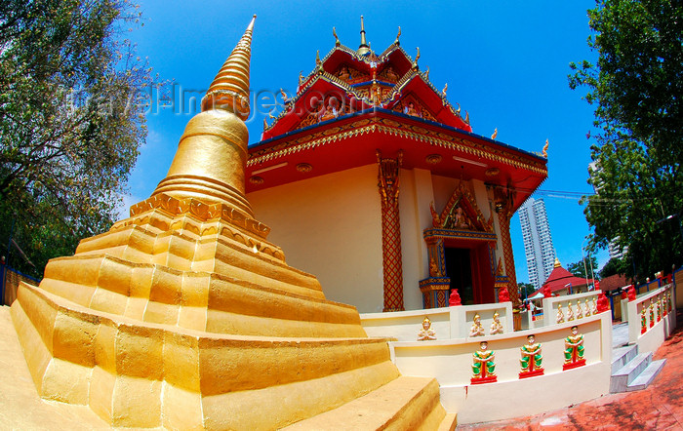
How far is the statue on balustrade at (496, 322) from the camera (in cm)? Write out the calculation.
Edges: (494, 311), (497, 334)
Physical size ≈ 28.7 cm
Apparent size = √((497 - 494)² + (334 - 311)²) = 23 px
Focal length ≈ 390 px
Depth = focal length · physical size / apparent size = 390 · 28.7 / 23 = 486.7 cm
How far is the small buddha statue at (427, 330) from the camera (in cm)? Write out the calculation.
Edges: (426, 316), (426, 340)
Physical size ≈ 30.1 cm
Apparent size = 340 - 316 = 24 px
Depth = focal length · physical size / apparent size = 390 · 30.1 / 24 = 489.1 cm
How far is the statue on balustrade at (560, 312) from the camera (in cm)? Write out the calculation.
Edges: (559, 303), (560, 322)
Physical size ≈ 30.6 cm
Apparent size = √((560 - 559)² + (322 - 303)²) = 19 px
Depth = focal length · physical size / apparent size = 390 · 30.6 / 19 = 628.1 cm
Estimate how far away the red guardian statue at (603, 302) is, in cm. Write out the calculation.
Edges: (603, 293), (603, 312)
Physical size ≈ 23.9 cm
Apparent size = 312 - 293 = 19 px
Depth = focal length · physical size / apparent size = 390 · 23.9 / 19 = 490.6 cm
